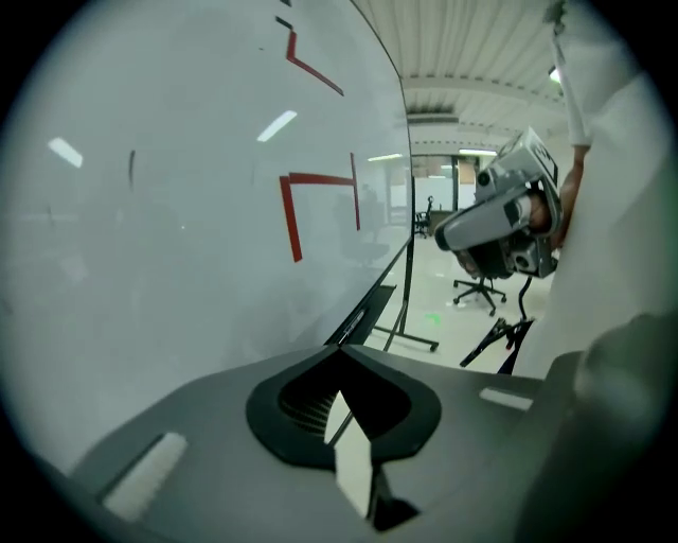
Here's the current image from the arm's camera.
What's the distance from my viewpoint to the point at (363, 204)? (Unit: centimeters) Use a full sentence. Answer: The distance from the camera to the point at (363, 204) is 27.0 centimeters.
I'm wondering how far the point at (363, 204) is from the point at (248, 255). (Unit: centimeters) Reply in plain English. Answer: Straight-line distance, the point at (248, 255) to the point at (363, 204): 22.0 centimeters.
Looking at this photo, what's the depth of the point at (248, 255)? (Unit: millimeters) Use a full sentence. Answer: The point at (248, 255) lies at roughly 111 millimeters from the camera.
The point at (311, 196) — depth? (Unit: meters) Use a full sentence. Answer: The point at (311, 196) is at a depth of 0.160 meters.
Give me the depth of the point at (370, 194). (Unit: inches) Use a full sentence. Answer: The point at (370, 194) sits 11.4 inches from the camera.
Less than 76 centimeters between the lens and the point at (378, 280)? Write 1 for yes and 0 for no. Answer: 1
